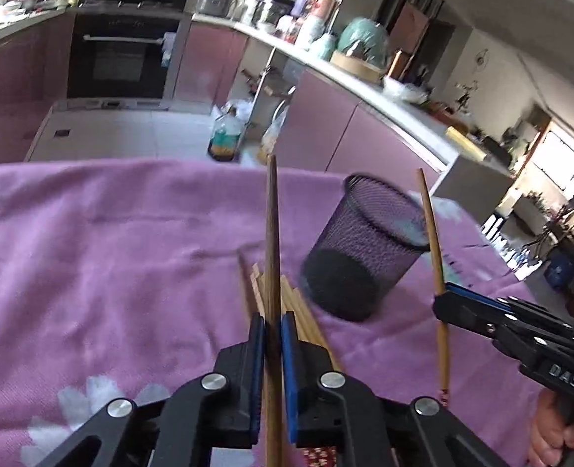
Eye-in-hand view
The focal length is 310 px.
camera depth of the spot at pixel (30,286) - 6.3 inches
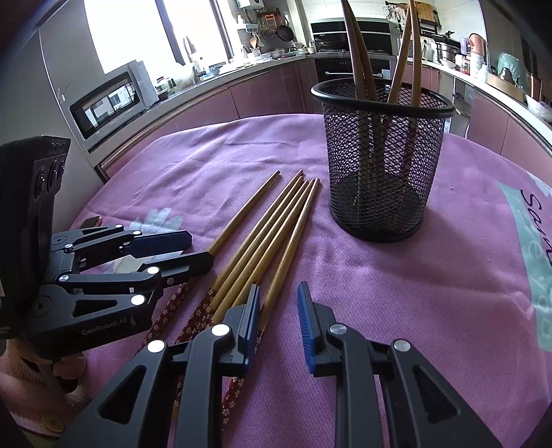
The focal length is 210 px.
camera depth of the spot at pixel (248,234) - 6.6 inches
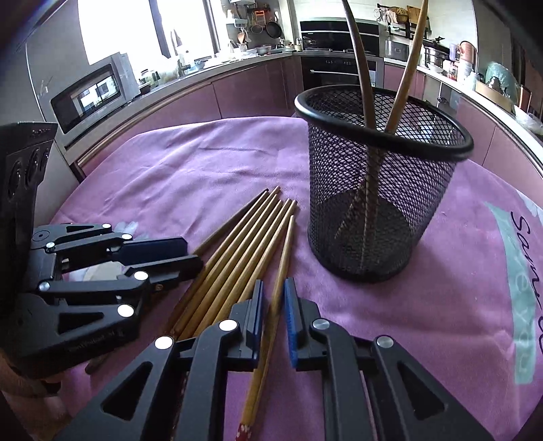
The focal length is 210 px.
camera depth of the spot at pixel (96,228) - 4.6 inches
